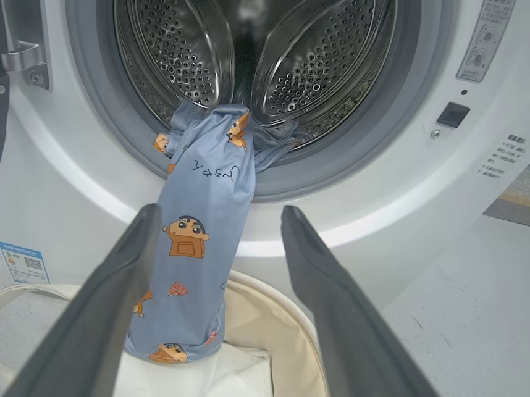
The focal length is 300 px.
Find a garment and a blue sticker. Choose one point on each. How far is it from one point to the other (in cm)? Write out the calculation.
Garment: pixel (175, 334), depth: about 38.3 cm
Blue sticker: pixel (22, 257), depth: about 46.4 cm
Gap in the image plane: about 26.5 cm
Depth gap = 46.4 - 38.3 = 8.1 cm
Total distance = sqrt(gap in the image plane^2 + depth gap^2) = sqrt(26.5^2 + 8.1^2) = 27.7 cm
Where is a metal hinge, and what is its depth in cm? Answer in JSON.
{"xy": [25, 60], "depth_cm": 26.7}
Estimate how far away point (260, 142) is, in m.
0.420
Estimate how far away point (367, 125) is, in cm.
31.4
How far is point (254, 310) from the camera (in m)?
0.438
